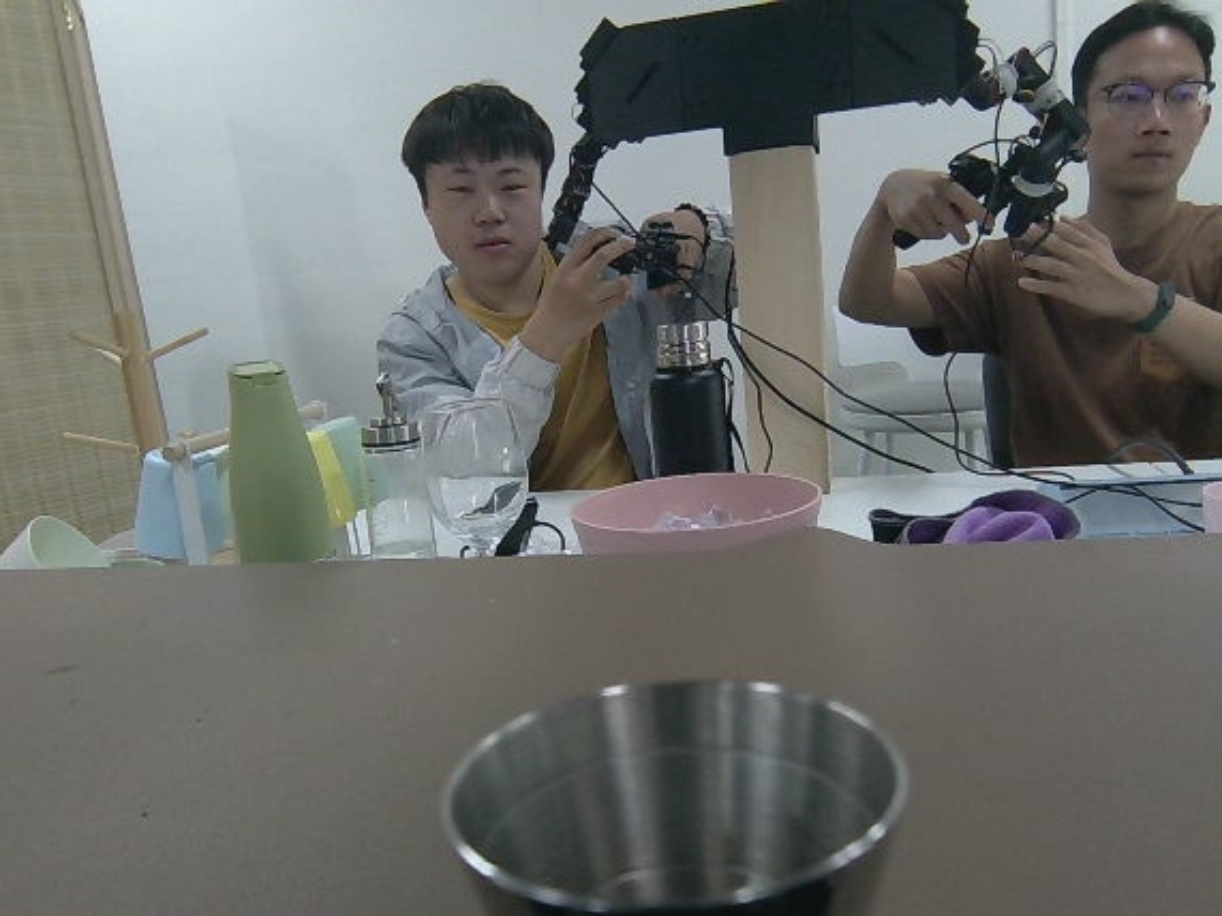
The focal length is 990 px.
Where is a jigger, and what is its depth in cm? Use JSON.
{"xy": [673, 846], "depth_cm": 12.4}
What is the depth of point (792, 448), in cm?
116.3
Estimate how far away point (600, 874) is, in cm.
12.3
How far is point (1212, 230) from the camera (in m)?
1.415
